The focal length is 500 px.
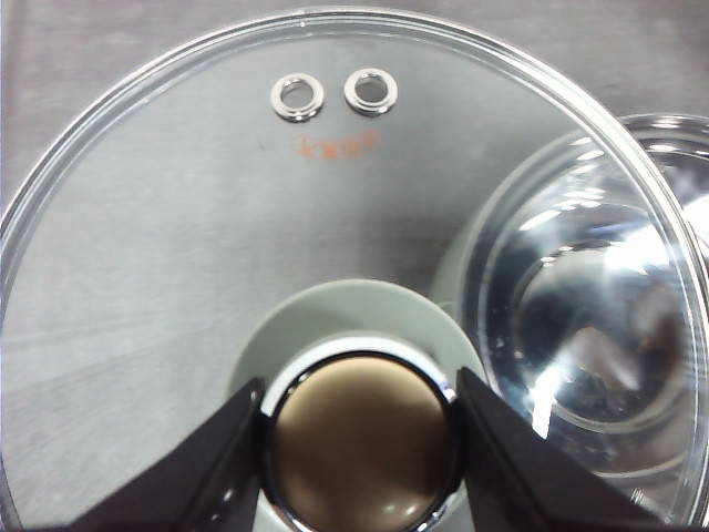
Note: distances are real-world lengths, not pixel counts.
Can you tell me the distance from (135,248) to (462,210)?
0.284 metres

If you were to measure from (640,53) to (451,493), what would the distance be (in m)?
0.484

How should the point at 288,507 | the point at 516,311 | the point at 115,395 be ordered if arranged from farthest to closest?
the point at 115,395, the point at 516,311, the point at 288,507

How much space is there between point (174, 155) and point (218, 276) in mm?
121

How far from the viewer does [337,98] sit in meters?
0.453

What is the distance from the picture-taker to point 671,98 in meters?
0.447

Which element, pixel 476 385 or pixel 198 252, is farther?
pixel 198 252

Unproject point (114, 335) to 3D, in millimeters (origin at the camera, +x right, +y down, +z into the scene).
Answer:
(-212, 58, 421)

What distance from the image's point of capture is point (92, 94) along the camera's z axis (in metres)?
0.473

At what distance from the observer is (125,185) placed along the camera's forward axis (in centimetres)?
45.1

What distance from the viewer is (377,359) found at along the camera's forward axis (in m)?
0.104

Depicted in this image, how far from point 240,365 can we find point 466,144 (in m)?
0.365

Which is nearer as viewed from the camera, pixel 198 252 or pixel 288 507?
pixel 288 507

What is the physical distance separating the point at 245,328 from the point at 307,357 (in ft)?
1.082

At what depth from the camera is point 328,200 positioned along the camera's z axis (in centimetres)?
43.9

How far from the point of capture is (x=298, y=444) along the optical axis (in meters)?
0.101

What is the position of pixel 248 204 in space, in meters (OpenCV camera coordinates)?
(-0.105, -0.053, 0.442)

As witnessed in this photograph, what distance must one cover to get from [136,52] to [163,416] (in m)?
0.336

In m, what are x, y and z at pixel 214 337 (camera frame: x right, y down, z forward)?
(-0.128, 0.060, 0.419)

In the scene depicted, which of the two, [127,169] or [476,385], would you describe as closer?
[476,385]

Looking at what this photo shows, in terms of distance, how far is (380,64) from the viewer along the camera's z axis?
457mm

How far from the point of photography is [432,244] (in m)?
0.426

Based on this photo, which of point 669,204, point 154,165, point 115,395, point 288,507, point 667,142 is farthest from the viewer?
point 154,165
